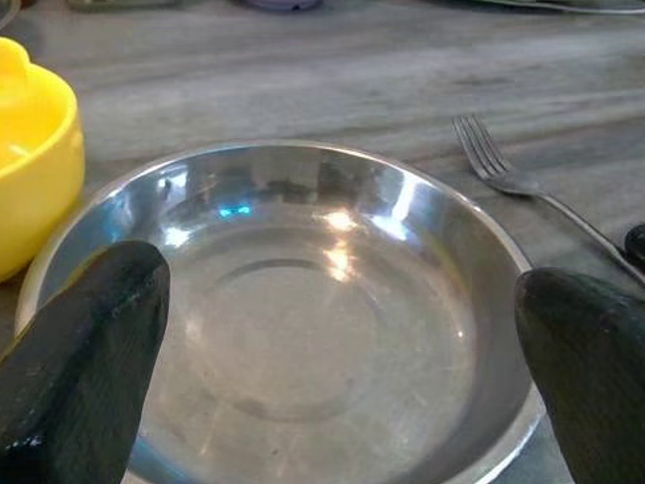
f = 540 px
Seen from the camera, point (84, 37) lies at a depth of 37.8cm.
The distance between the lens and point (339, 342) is 19.8cm.
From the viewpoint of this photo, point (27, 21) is 38.8cm away.
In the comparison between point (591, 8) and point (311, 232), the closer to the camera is point (311, 232).
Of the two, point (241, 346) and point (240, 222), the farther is point (240, 222).
